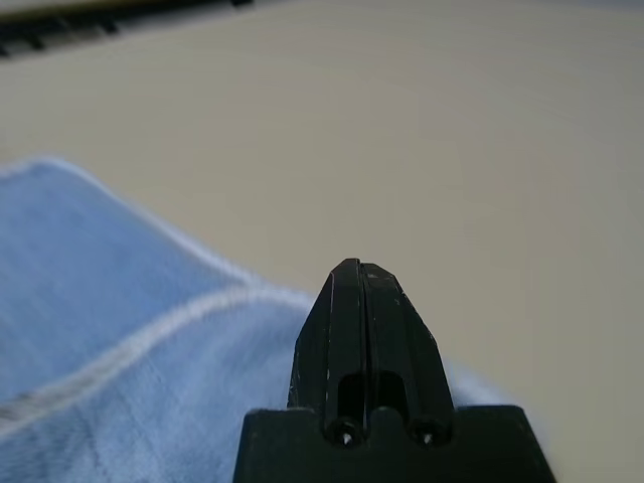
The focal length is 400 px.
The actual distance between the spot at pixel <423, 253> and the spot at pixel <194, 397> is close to 12.6 centimetres.
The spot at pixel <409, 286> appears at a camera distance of 18.5 centimetres.
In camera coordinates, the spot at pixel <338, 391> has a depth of 7.6 centimetres.
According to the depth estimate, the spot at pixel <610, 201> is 23.3 centimetres from the camera.
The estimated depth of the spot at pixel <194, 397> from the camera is 13.8 centimetres.
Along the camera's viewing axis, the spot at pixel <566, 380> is 14.8 centimetres out.
